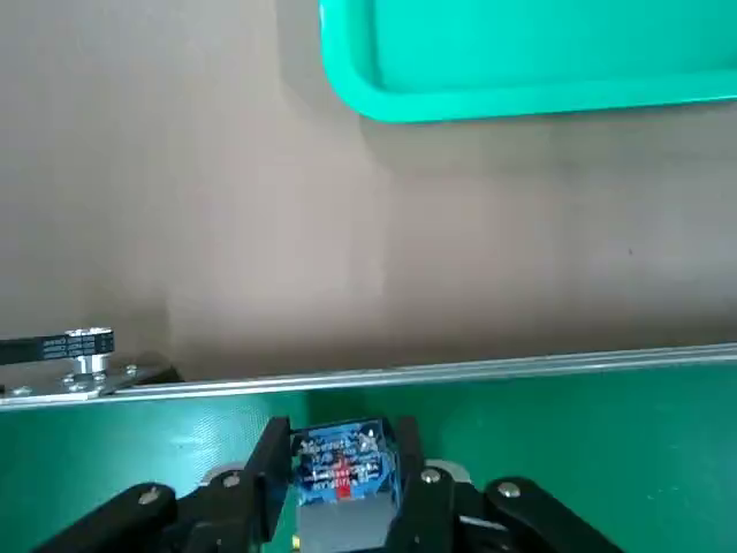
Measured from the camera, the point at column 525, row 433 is 18 centimetres away.
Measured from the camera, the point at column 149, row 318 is 25 centimetres away.
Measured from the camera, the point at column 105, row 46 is 25 centimetres away.
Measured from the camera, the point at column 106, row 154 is 25 centimetres away.
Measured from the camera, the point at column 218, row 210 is 25 centimetres away.
